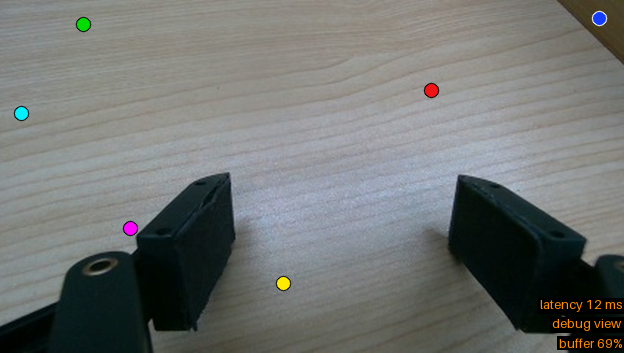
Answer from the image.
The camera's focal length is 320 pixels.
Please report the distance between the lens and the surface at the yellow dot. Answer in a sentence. The image puts the surface at the yellow dot at a depth of 4.0 inches.
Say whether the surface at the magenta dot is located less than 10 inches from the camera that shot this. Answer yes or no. yes
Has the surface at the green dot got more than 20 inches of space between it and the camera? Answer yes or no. no
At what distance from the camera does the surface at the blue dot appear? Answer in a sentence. In this image, the depth of the surface at the blue dot is roughly 6.0 inches.
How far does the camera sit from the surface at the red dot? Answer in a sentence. The surface at the red dot sits 5.5 inches from the camera.
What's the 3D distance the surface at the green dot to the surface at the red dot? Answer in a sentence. Taking depth into account, the surface at the green dot and the surface at the red dot are 6.9 inches apart.
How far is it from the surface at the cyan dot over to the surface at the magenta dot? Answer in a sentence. distance from the surface at the cyan dot to the surface at the magenta dot is roughly 3.1 inches
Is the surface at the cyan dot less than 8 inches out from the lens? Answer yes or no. yes
